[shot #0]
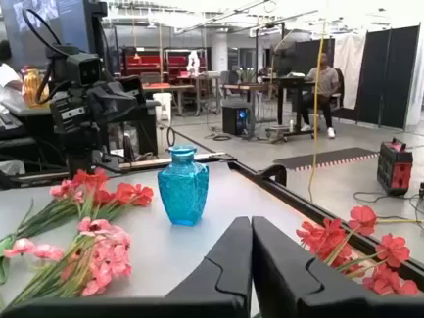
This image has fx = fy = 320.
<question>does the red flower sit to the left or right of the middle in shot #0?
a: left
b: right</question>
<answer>b</answer>
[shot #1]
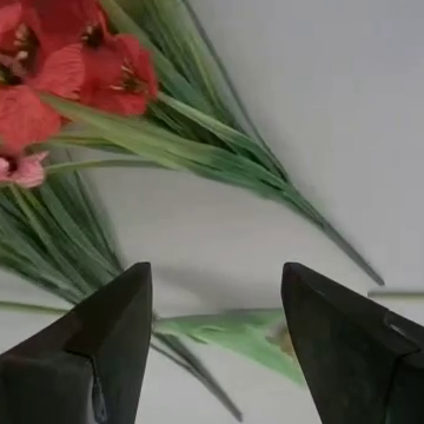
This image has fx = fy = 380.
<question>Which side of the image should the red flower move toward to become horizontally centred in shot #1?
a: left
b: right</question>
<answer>b</answer>
